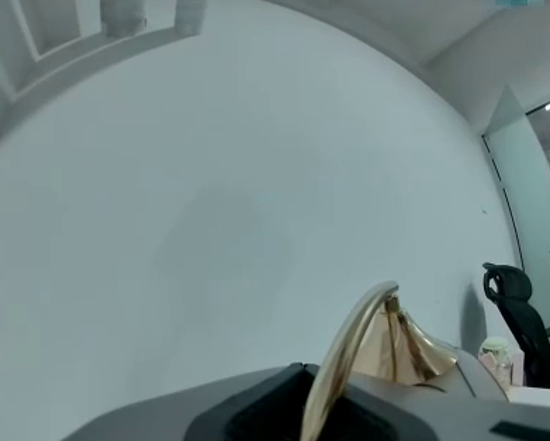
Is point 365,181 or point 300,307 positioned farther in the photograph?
point 365,181

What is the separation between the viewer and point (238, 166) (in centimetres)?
48.5

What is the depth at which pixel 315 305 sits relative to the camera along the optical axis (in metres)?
0.441

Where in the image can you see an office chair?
(531, 320)

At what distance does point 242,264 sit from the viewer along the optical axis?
417 mm

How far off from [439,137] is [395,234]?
0.925 m

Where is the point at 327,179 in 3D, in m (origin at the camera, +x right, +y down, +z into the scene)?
(0.139, -0.113, 0.569)

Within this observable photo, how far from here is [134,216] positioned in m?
0.376

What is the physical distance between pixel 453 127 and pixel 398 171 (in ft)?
3.861

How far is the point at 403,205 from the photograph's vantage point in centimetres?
67.3

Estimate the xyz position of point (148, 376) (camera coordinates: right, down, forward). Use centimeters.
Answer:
(-23.5, 26.5, 28.9)

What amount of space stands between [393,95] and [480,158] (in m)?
1.316

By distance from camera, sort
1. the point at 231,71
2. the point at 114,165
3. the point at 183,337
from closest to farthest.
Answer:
the point at 183,337
the point at 114,165
the point at 231,71

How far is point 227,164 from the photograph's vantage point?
478mm

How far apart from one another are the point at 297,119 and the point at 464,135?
1.751 m

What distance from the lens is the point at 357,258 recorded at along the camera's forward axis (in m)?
0.525

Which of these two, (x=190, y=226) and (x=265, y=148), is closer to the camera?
(x=190, y=226)

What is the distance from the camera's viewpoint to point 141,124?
437mm
